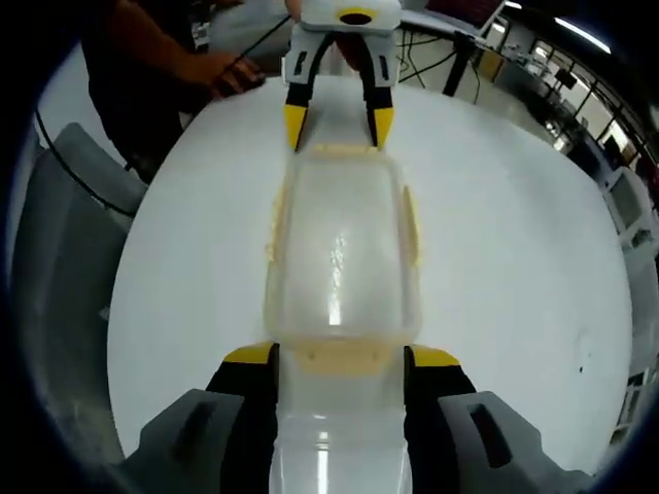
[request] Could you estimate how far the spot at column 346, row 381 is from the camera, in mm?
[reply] 130mm
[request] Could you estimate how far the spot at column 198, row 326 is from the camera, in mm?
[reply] 138mm
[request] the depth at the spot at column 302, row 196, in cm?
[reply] 18.7cm
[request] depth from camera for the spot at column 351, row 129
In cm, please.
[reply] 23.1cm
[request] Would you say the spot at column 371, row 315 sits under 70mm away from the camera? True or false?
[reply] false
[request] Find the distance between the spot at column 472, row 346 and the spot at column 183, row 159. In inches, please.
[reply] 14.5in
